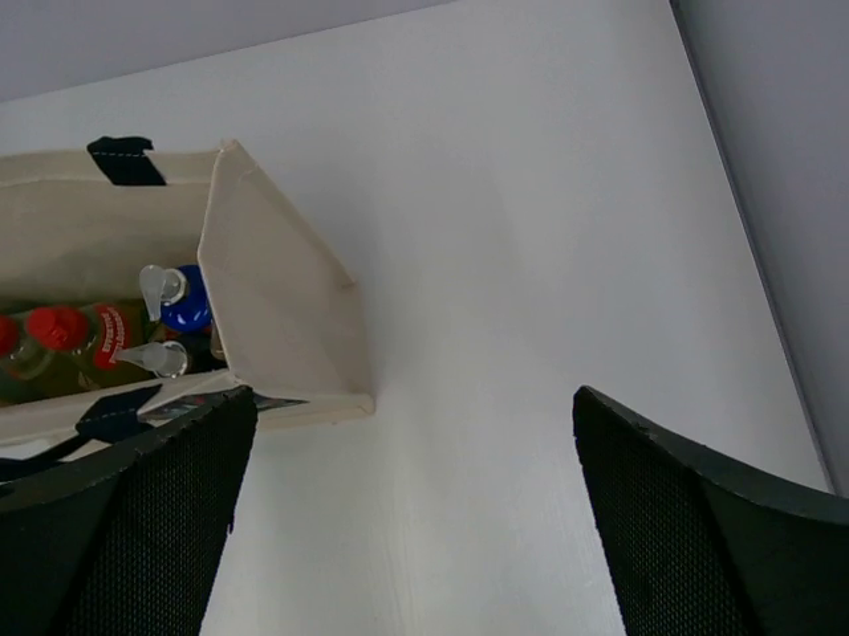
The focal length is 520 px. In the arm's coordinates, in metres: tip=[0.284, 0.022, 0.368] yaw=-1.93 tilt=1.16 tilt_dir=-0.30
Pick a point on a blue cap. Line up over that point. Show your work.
Blue cap: at (190, 296)
Where the gripper would land: (465, 448)
Gap right in the picture ≈ -0.196 m
Gap up in the picture ≈ 0.105 m
Picture right, in the arm's axes = (cos(yaw), sin(yaw)) = (cos(-1.93), sin(-1.93)) = (-0.352, -0.936)
Picture up, in the arm's axes = (-sin(yaw), cos(yaw)) = (0.936, -0.352)
Move = gap right × picture right + gap up × picture up = -0.196 × (-0.352, -0.936) + 0.105 × (0.936, -0.352) = (0.167, 0.146) m
Target = tip + move = (0.284, 0.022) + (0.167, 0.146) = (0.451, 0.168) m
Distance to move = √(0.167² + 0.146²) = 0.222 m
Lined up before moving (within 0.02 m)? 0.222 ≥ 0.02, so no
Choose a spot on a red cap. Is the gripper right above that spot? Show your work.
Red cap: at (57, 327)
Where the gripper would land: (465, 448)
Gap right in the picture ≈ -0.259 m
Gap up in the picture ≈ 0.069 m
Picture right, in the arm's axes = (cos(yaw), sin(yaw)) = (cos(-1.93), sin(-1.93)) = (-0.352, -0.936)
Picture up, in the arm's axes = (-sin(yaw), cos(yaw)) = (0.936, -0.352)
Move = gap right × picture right + gap up × picture up = -0.259 × (-0.352, -0.936) + 0.069 × (0.936, -0.352) = (0.156, 0.218) m
Target = tip + move = (0.284, 0.022) + (0.156, 0.218) = (0.440, 0.240) m
Distance to move = √(0.156² + 0.218²) = 0.268 m
Lined up (within 0.02 m)? 0.268 ≥ 0.02, so no
